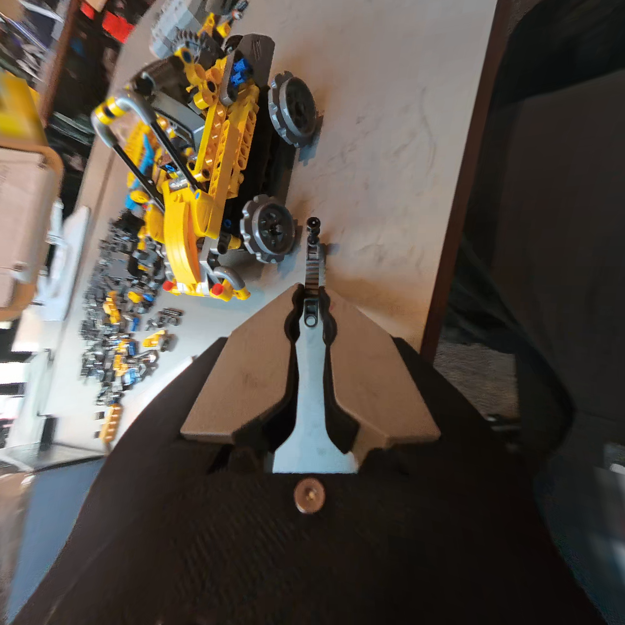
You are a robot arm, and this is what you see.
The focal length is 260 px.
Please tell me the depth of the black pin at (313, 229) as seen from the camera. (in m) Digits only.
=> 0.151
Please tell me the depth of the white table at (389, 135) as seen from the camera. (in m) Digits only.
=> 0.148
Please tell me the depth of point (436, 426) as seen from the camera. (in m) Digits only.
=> 0.066
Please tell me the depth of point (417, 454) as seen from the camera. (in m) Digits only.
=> 0.060
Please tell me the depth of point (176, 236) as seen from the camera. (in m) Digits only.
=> 0.169
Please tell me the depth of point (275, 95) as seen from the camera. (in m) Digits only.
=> 0.154
